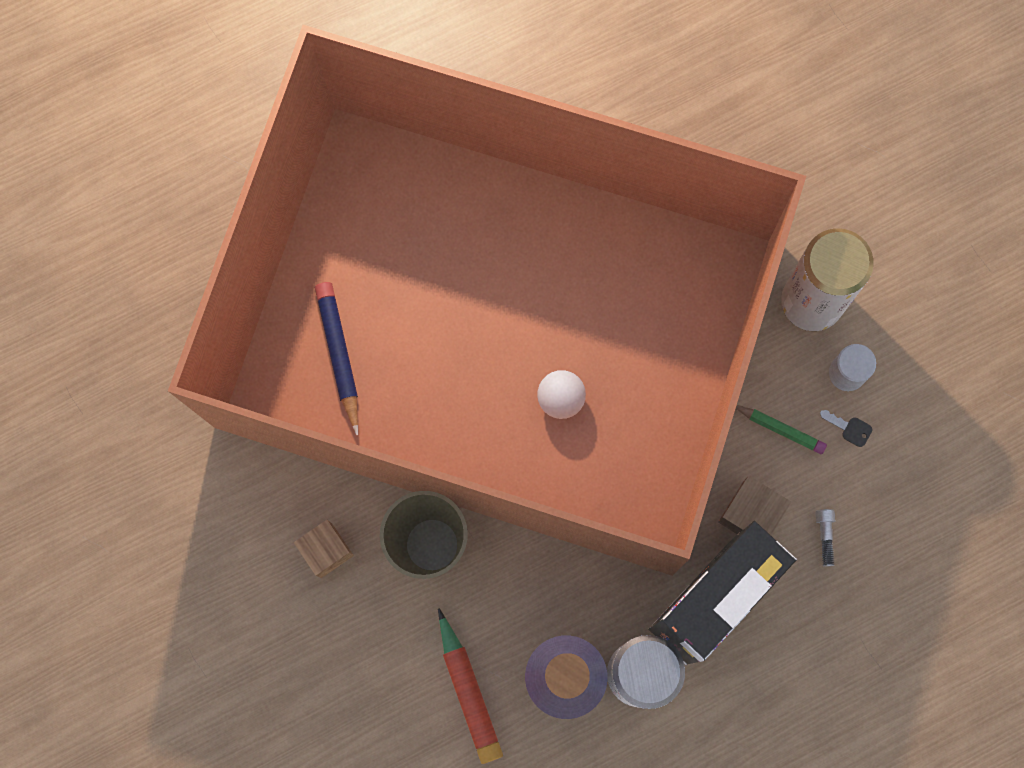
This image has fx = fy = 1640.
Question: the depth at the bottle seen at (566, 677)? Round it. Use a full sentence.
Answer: Relative to the camera, the bottle seen at (566, 677) sits at a depth of 1.1 metres.

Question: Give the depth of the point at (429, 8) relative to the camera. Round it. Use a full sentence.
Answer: From the lens, the point at (429, 8) is about 1.4 metres away.

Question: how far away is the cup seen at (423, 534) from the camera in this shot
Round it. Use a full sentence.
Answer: From where the picture was taken, the cup seen at (423, 534) is about 1.3 metres away.

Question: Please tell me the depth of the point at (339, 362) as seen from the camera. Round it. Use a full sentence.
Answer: The distance from the camera to the point at (339, 362) is 1.4 metres.

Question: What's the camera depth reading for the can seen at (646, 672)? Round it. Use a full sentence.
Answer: In camera coordinates, the can seen at (646, 672) has a depth of 1.2 metres.

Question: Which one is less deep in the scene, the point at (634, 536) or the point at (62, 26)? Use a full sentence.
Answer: In the comparison between the point at (634, 536) and the point at (62, 26), the closer to the camera is the point at (634, 536).

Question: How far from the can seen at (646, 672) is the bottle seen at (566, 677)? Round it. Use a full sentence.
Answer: The vector from the bottle seen at (566, 677) to the can seen at (646, 672) has a length of 0.1 metres.

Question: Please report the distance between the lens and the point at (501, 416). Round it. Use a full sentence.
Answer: As far as I can tell, the point at (501, 416) is 1.4 metres from the camera.

